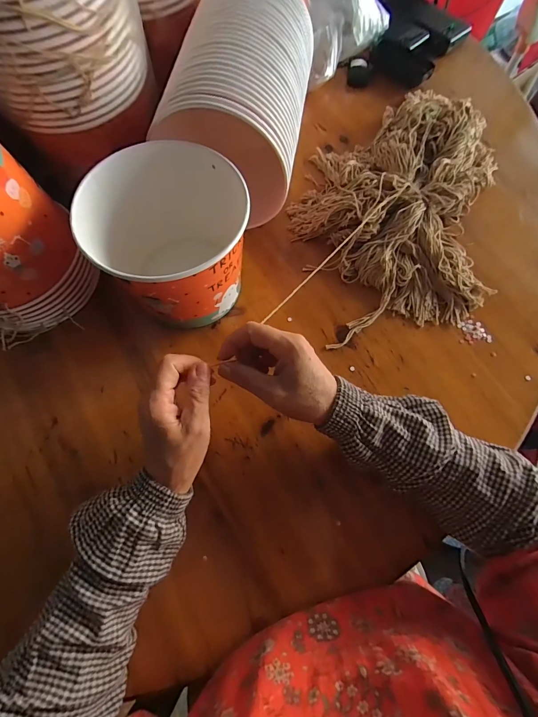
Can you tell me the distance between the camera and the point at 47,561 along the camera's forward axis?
323mm

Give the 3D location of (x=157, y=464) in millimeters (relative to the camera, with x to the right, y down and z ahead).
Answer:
(-92, 88, 272)

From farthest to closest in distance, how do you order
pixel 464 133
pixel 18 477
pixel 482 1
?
pixel 482 1
pixel 464 133
pixel 18 477

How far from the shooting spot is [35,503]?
1.129 ft

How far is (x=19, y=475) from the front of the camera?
35.3cm

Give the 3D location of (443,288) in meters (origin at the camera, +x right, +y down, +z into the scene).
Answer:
(0.223, -0.090, 0.422)

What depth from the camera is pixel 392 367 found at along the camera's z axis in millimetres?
400

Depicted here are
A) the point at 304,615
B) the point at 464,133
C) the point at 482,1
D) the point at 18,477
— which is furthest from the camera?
the point at 482,1

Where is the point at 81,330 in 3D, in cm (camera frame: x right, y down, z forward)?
(-22.8, -3.4, 40.2)

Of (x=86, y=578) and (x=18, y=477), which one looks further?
(x=18, y=477)

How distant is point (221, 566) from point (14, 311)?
347 millimetres

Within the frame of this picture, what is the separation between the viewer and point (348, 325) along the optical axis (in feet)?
1.358

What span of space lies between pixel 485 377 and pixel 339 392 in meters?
0.226

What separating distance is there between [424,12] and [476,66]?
0.178m

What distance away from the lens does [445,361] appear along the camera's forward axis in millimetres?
404

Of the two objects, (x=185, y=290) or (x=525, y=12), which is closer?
(x=185, y=290)

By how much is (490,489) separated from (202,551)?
0.275 m

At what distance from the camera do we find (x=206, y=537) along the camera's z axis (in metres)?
0.335

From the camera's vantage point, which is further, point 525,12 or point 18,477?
point 525,12

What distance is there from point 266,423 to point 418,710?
0.798 feet

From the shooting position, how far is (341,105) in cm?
56.0

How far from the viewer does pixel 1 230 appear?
30.2 cm

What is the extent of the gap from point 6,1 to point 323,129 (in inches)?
16.32
